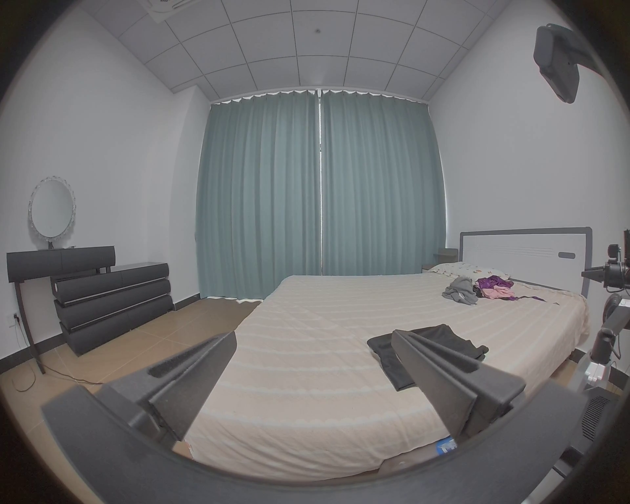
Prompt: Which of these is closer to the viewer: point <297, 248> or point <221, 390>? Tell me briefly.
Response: Going with point <221, 390>.

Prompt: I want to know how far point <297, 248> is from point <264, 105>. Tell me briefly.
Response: Best guess: 2.02 metres.

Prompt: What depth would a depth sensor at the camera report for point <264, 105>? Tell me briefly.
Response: Point <264, 105> sits about 1.83 metres away.

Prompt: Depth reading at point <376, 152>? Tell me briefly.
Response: It's about 1.85 metres away.

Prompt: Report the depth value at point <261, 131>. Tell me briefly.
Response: Close to 1.86 metres.

